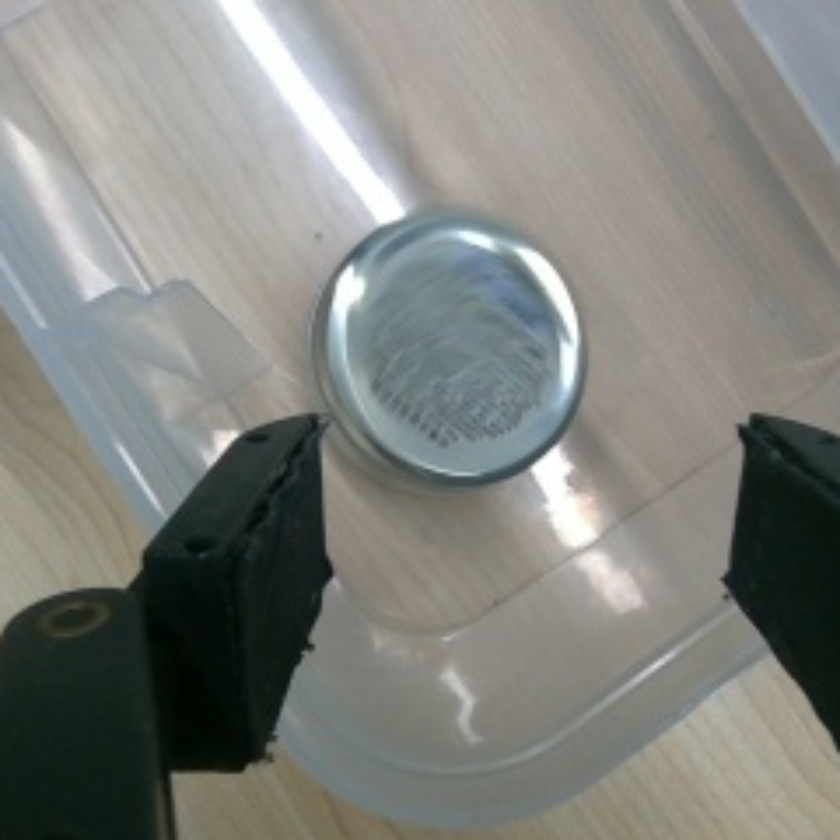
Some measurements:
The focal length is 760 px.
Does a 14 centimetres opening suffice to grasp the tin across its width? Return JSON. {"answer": true}
